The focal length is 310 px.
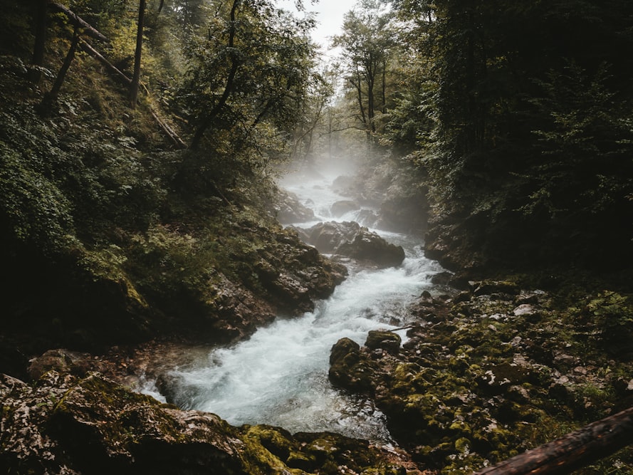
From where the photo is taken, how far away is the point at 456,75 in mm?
12761

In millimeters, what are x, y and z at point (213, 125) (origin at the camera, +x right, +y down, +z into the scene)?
(-4172, -4534, 12412)

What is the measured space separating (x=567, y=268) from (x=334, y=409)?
8.49 m

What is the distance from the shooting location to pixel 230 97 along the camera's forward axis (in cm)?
1218

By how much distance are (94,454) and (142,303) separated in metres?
5.74

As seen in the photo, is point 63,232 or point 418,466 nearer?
point 418,466

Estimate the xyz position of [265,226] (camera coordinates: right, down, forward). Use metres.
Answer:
(-2.21, -0.46, 13.16)

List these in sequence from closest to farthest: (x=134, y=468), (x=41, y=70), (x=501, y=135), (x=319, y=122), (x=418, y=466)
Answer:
(x=134, y=468), (x=418, y=466), (x=41, y=70), (x=501, y=135), (x=319, y=122)

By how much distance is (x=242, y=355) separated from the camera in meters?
8.48

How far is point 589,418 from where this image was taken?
503cm

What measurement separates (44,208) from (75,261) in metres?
1.28

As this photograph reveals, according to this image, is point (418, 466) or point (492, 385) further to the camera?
point (492, 385)

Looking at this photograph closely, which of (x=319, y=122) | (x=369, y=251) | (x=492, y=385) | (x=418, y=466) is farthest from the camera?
(x=319, y=122)

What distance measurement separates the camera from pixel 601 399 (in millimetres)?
5162

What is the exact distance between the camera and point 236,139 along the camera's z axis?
42.1 ft

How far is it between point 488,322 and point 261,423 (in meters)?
6.32

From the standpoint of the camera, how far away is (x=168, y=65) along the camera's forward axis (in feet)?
59.4

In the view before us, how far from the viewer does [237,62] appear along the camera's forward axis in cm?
1069

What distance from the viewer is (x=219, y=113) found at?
12182mm

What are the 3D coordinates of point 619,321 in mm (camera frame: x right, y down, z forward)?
(6176, 1716, 6602)

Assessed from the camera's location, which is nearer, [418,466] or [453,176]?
[418,466]

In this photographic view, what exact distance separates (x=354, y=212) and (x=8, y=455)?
26.8 meters

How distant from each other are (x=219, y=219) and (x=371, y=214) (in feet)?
54.7
